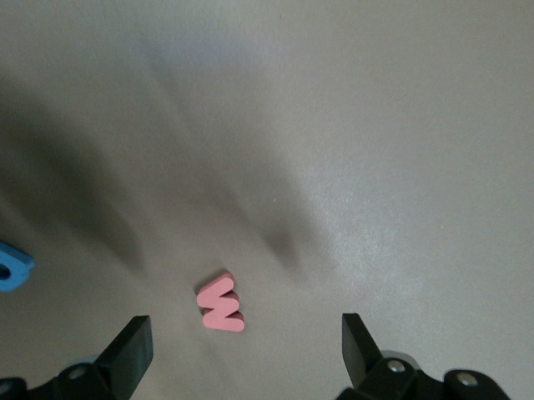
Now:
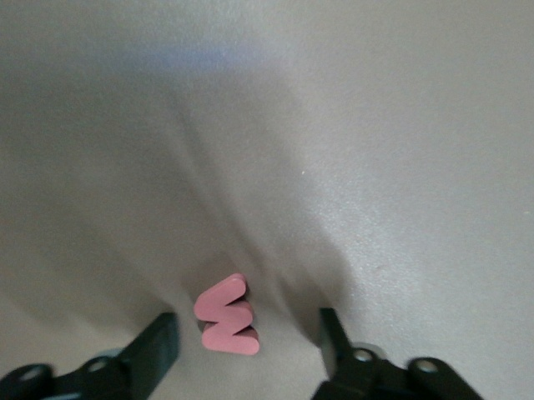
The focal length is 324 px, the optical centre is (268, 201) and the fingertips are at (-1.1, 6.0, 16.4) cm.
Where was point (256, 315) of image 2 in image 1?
[242, 302]
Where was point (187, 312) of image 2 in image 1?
[191, 301]
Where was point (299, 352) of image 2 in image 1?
[275, 329]
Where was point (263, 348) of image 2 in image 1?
[247, 326]
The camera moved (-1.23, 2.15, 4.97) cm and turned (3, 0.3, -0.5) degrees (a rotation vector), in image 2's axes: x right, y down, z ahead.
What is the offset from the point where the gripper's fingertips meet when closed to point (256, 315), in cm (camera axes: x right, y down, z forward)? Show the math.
Same point in image 1: (242, 302)
Lens distortion: small
Corrected for the turn = (242, 302) rotated by (-3, -0.3, 0.5) degrees = (239, 321)
Parallax in x = 239 - 256 = -17 px
Pixels from centre = 239 - 268 = -29 px
Depth = (focal length · move right - pixels from centre · move ahead) / parallax = (324 · (-1.23) - (-29) · 4.97) / (-17) = (-398.52 - (-144.13)) / (-17) = -254.39 / (-17) = 15.0 cm
Right of the camera = (x - centre x) · depth / focal length = (256 - 268) · 15.0 / 324 = -0.6 cm
Down from the camera = (y - centre y) · depth / focal length = (315 - 201) · 15.0 / 324 = 5.3 cm
From the fingertips = (right, down, depth) - fingertips = (-0.6, 5.3, 15.0) - (-1.1, 6.0, 16.4) = (0.5, -0.7, -1.4) cm
Between the fingers? yes
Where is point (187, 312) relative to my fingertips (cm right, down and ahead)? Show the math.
Same point in image 1: (191, 301)
Lens distortion: small
Corrected for the turn = (191, 301) rotated by (-3, -0.3, 0.5) degrees = (187, 319)
Parallax in y = 319 - 312 = 7 px, too small to triangulate
Estimated depth ≈ 14.5 cm
Right of the camera = (x - centre x) · depth / focal length = (187 - 268) · 14.5 / 324 = -3.6 cm
Down from the camera = (y - centre y) · depth / focal length = (312 - 201) · 14.5 / 324 = 5.0 cm
From the fingertips = (right, down, depth) - fingertips = (-3.6, 5.0, 14.5) - (-1.1, 6.0, 16.4) = (-2.5, -1.0, -1.9) cm
Between the fingers? maybe
